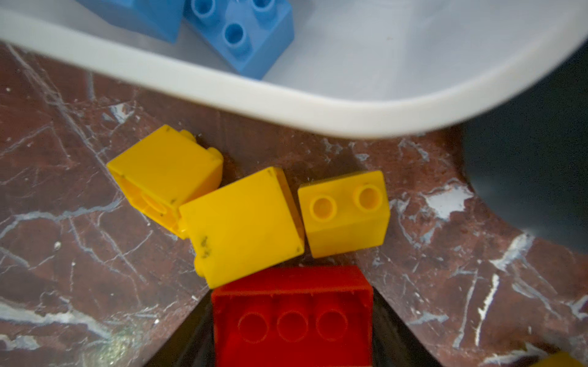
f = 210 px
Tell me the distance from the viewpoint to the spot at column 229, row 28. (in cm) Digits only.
7.8
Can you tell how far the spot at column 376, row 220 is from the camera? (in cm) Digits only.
7.7
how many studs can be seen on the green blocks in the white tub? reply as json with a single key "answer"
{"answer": "there are no green blocks in the white tub, the ones visible there are blue"}
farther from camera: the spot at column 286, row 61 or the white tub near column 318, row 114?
spot at column 286, row 61
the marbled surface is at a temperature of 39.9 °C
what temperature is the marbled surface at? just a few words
39.9 °C
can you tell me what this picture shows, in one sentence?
a gripper at the bottom holds a red toy block next to some yellow blocks on a reddish-brown marbled surface, with a white tub holding blue blocks above and a dark rounded object on the right.
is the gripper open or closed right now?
closed on a red block
